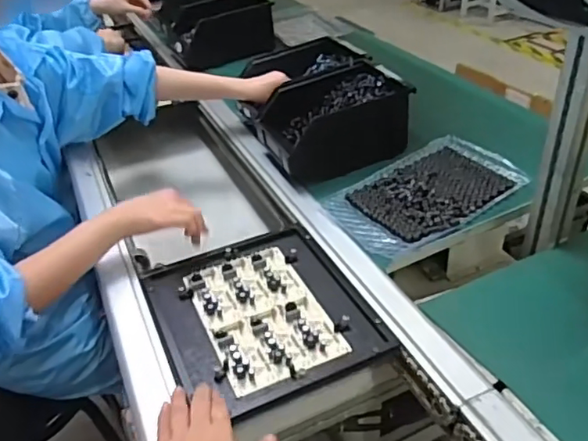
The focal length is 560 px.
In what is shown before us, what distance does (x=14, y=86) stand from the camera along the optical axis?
0.77m

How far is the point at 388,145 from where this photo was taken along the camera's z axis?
0.88m

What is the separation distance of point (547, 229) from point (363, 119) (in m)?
0.30

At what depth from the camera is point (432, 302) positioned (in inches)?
26.71

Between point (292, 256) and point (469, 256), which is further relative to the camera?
point (469, 256)

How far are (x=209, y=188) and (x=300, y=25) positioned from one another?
544 mm

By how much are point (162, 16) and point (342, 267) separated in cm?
96.7

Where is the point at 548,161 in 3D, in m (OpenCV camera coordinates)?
(0.321, -0.075, 0.698)

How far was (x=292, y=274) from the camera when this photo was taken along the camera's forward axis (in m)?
0.72

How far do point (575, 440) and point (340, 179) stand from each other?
465mm

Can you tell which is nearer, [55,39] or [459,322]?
[459,322]

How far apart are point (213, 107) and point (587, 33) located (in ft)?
2.29

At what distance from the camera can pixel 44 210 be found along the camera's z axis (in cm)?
78.9

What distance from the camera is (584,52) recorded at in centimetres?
60.3

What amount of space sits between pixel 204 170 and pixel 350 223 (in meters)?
0.44

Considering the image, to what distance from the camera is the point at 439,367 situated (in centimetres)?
58.7

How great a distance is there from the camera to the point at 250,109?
3.160ft

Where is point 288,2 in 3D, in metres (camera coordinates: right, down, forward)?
(-0.016, -0.618, 1.559)

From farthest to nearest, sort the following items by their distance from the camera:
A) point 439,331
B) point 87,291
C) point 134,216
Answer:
point 87,291 > point 134,216 > point 439,331

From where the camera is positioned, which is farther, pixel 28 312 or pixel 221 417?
pixel 28 312

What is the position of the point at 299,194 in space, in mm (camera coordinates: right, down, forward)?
(9, -41, 855)

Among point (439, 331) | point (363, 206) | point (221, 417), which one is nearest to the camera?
point (221, 417)

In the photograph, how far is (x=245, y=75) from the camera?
990 mm
